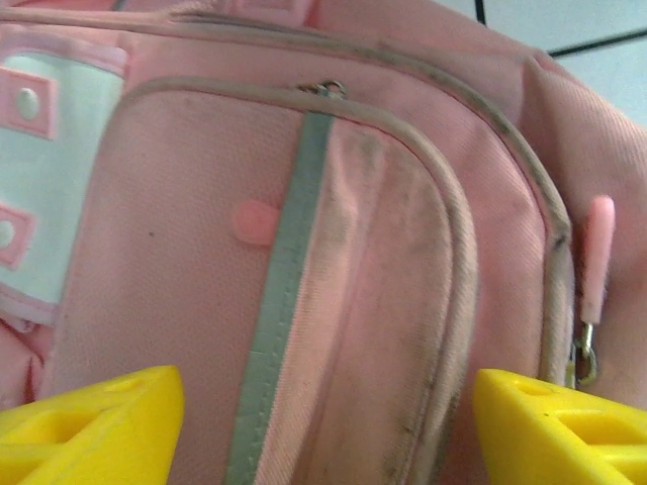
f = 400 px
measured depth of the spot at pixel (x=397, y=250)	4.1 in.
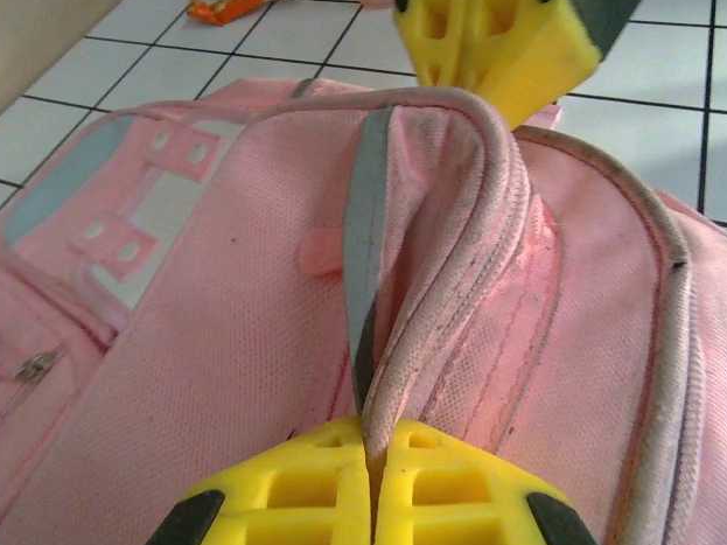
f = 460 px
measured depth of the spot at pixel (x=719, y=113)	12.6 in.
